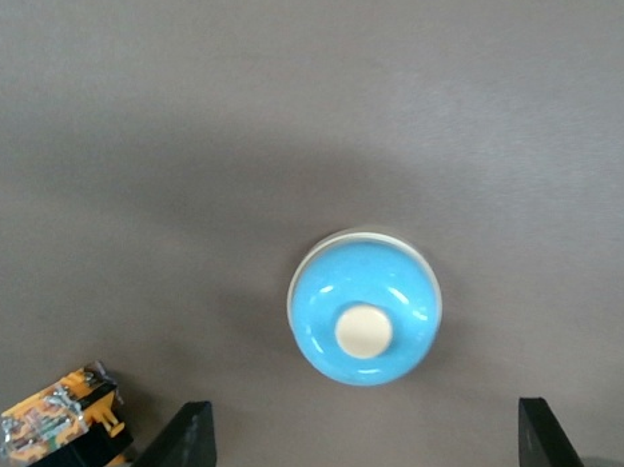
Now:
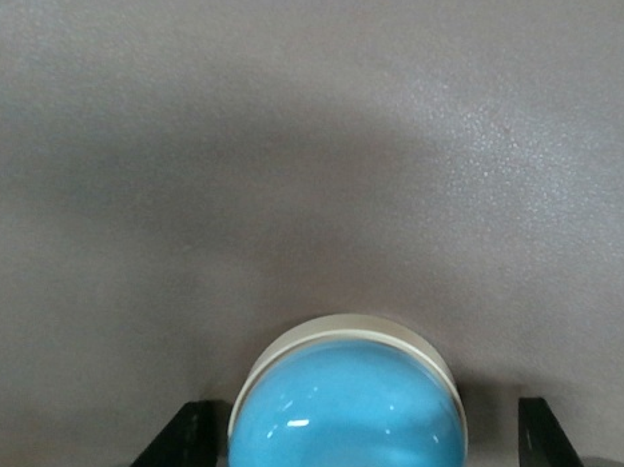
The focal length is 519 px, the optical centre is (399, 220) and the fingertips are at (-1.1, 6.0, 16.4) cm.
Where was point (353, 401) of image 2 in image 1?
[363, 271]
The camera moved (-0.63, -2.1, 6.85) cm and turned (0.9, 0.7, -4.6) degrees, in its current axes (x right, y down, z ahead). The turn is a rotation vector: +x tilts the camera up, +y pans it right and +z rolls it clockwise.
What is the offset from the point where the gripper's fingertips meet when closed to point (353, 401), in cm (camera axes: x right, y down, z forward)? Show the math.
Same point in image 1: (363, 271)
Lens distortion: small
With the camera's turn undone = (363, 271) rotated by (-0.9, -0.7, 4.6) degrees = (352, 276)
Shift in y = 276 - 401 = -125 px
Pixels from centre = 276 - 220 = 56 px
Depth = (focal length · move down - pixels from centre · move ahead) / shift = (519 · (-2.1) - 56 · 6.85) / (-125) = (-1089.9 - 383.6) / (-125) = -1473.5 / (-125) = 11.8 cm
Right of the camera = (x - centre x) · depth / focal length = (353 - 399) · 11.8 / 519 = -1.0 cm
Down from the camera = (y - centre y) · depth / focal length = (401 - 220) · 11.8 / 519 = 4.1 cm
From the fingertips = (right, down, depth) - fingertips = (-1.0, 4.1, 11.8) - (-1.1, 6.0, 16.4) = (0.1, -1.9, -4.6) cm
Would closing now pinch that exact spot? no
